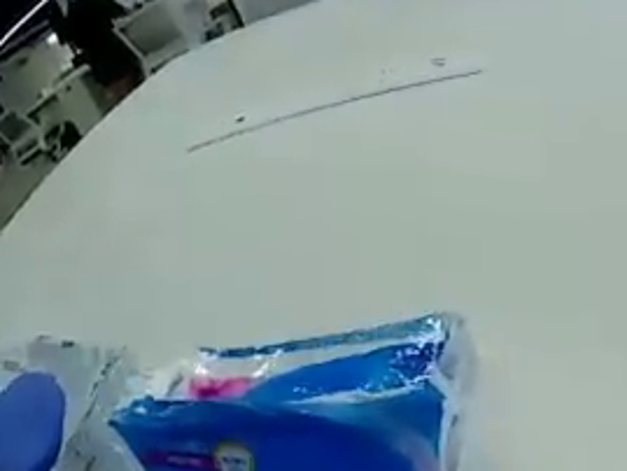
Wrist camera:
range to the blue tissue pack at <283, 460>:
14cm.
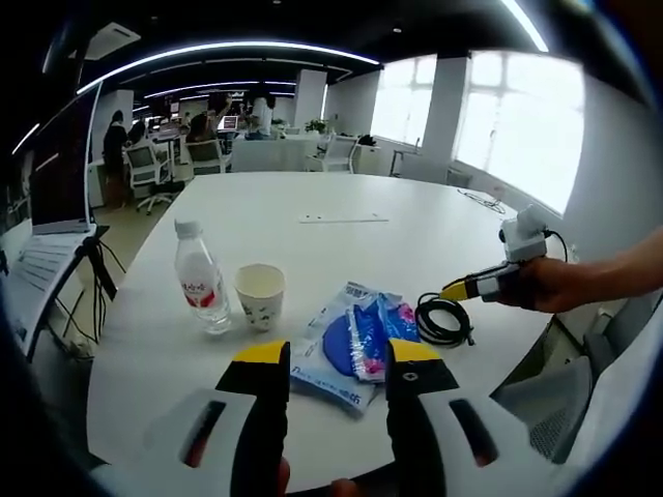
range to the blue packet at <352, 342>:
28cm.
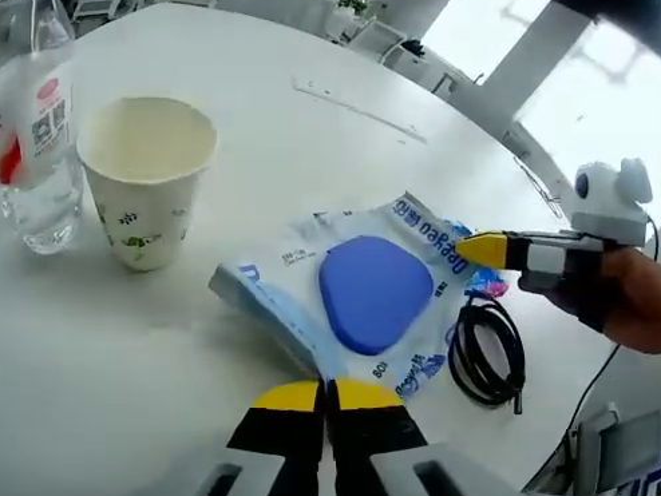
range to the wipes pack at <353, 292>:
16cm.
